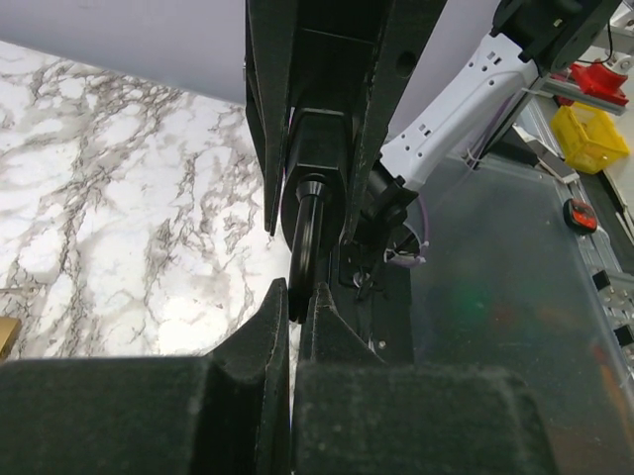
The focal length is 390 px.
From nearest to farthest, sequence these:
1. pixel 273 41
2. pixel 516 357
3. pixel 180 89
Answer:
pixel 273 41, pixel 516 357, pixel 180 89

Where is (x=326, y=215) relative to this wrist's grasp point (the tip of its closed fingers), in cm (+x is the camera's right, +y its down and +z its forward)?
(0.9, -2.9, 0.2)

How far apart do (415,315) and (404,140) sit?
0.251 metres

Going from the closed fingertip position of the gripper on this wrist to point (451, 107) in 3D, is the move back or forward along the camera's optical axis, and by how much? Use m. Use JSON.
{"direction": "forward", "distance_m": 0.306}

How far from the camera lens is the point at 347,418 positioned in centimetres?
3.1

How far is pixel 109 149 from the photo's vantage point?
1.938 ft

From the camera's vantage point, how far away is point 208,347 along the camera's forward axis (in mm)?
462

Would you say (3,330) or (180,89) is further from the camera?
(180,89)

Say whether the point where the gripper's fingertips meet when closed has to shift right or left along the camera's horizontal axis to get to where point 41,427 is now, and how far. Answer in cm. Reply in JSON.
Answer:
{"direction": "left", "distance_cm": 1.6}

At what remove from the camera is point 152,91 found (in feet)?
2.269

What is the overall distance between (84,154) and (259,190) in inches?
10.33

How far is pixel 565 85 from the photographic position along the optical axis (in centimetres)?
120.8

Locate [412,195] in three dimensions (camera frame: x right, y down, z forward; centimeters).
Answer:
(12.3, -6.2, 51.6)

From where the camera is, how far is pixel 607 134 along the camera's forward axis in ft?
8.338

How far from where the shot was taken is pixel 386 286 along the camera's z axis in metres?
0.581

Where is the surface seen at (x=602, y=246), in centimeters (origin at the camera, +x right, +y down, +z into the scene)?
(57.6, 1.0, 78.1)

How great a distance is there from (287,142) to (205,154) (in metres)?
0.512

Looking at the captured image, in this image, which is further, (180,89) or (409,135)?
(180,89)

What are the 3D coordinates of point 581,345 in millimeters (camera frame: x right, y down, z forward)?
(425, 168, 622)

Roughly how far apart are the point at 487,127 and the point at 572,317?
1.257ft

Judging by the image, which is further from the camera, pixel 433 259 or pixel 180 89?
pixel 180 89

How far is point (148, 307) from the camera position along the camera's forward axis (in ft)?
1.541

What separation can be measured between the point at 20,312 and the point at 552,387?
0.699 m

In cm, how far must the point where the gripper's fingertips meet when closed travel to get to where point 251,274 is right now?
39.5

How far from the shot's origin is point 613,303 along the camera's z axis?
27.27 inches

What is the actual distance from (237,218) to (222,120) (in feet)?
0.738

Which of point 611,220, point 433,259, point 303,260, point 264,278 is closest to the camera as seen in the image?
point 303,260
